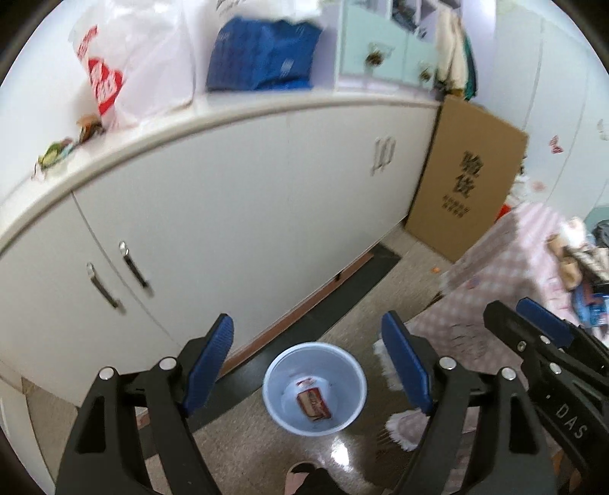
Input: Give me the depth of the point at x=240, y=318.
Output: approx. 63.5 cm
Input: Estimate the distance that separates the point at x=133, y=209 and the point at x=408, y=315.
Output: approx. 102.0 cm
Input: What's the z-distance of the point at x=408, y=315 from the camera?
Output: approx. 93.1 cm
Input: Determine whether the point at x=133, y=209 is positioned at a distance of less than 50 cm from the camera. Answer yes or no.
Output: yes
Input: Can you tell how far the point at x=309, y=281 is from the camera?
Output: approx. 82.4 cm
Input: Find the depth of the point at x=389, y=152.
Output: approx. 70.9 cm
